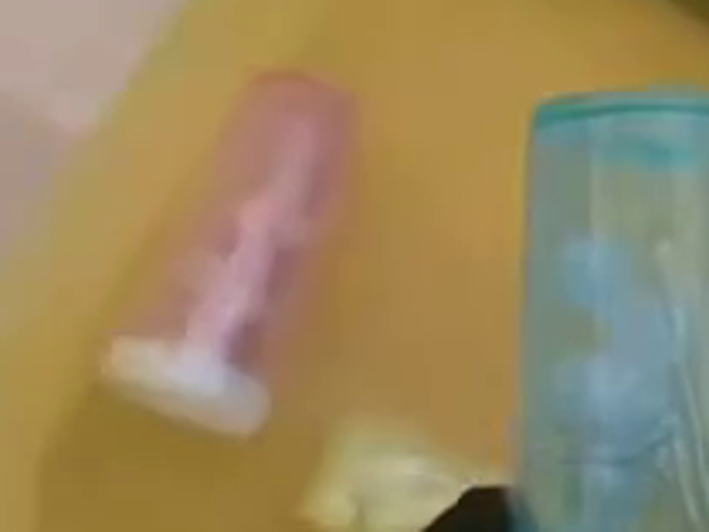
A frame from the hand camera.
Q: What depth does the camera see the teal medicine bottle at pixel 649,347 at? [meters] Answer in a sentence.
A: The depth of the teal medicine bottle at pixel 649,347 is 0.085 m.
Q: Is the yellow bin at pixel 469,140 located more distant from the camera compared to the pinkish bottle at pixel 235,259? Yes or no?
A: Yes.
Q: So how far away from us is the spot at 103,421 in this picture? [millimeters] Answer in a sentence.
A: Relative to the camera, the spot at 103,421 sits at a depth of 198 mm.
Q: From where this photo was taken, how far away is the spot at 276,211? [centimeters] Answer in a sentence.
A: The spot at 276,211 appears at a camera distance of 19.7 cm.
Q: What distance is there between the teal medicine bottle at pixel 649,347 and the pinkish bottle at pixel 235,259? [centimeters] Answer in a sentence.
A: Measured point to point, the teal medicine bottle at pixel 649,347 and the pinkish bottle at pixel 235,259 are 11.7 cm apart.
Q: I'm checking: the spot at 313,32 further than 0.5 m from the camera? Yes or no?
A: No.
